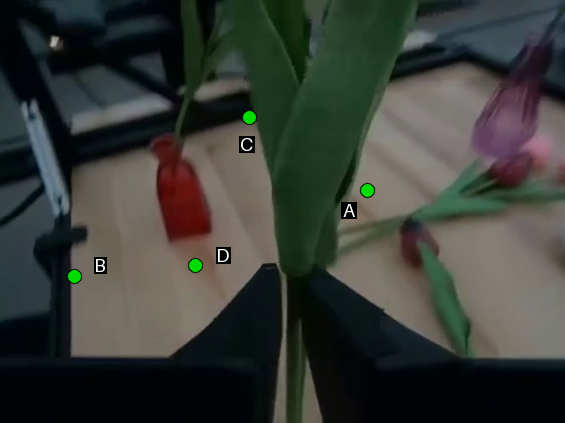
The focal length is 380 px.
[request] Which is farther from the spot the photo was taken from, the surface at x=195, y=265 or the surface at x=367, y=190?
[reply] The surface at x=367, y=190
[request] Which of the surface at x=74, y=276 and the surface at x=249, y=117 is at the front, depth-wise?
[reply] The surface at x=74, y=276
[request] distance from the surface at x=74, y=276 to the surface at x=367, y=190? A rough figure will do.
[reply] 35cm
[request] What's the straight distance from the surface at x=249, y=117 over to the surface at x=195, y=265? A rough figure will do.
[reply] 31cm
